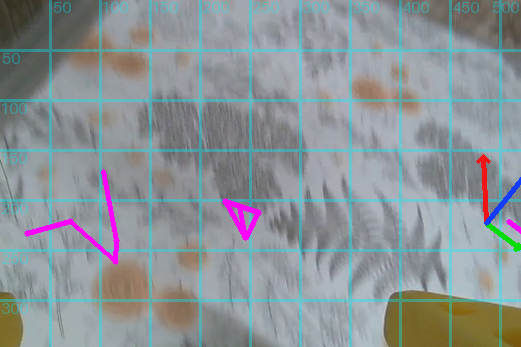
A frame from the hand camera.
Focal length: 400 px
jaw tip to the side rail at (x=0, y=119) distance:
29.9 cm
